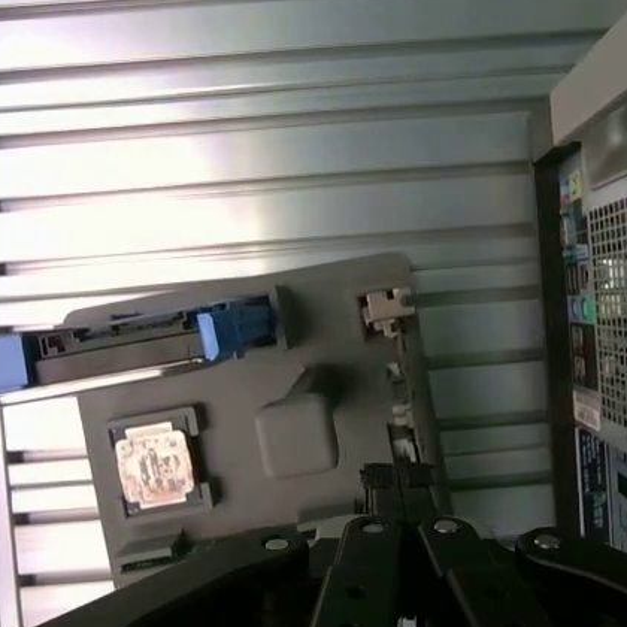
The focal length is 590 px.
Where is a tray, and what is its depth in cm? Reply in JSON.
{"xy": [285, 436], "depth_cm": 22.8}
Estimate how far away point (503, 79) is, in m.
0.370
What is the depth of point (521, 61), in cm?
37.0
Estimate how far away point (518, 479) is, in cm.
37.4
